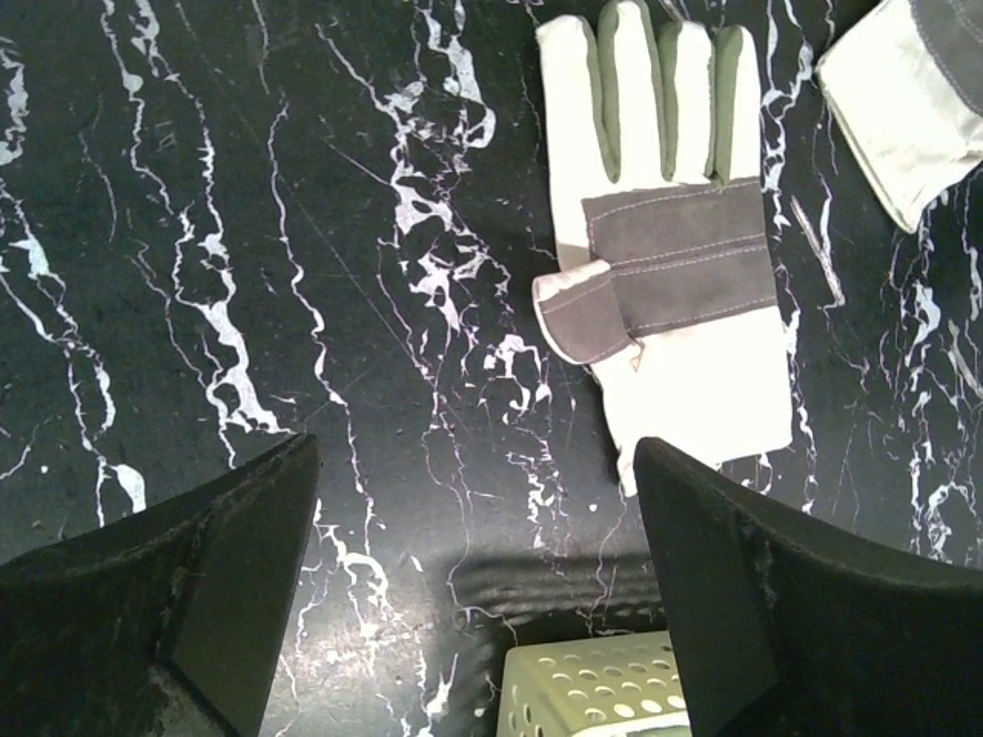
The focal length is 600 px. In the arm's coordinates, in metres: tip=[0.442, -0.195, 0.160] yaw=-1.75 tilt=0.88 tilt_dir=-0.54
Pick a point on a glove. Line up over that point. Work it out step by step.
Glove: pixel (661, 298)
Where the gripper would land: (360, 393)
Gap right in the picture ≈ 0.158 m
Gap up in the picture ≈ 0.048 m
Picture right, in the arm's axes = (cos(yaw), sin(yaw)) = (cos(-1.75), sin(-1.75)) = (-0.178, -0.984)
Picture up, in the arm's axes = (-sin(yaw), cos(yaw)) = (0.984, -0.178)
Move = gap right × picture right + gap up × picture up = 0.158 × (-0.178, -0.984) + 0.048 × (0.984, -0.178) = (0.019, -0.164) m
Goal = tip + move = (0.442, -0.195) + (0.019, -0.164) = (0.461, -0.359) m
Length of the move = √(0.019² + (-0.164)²) = 0.165 m
Lined up before the move (within 0.02 m)? 0.165 ≥ 0.02, so no
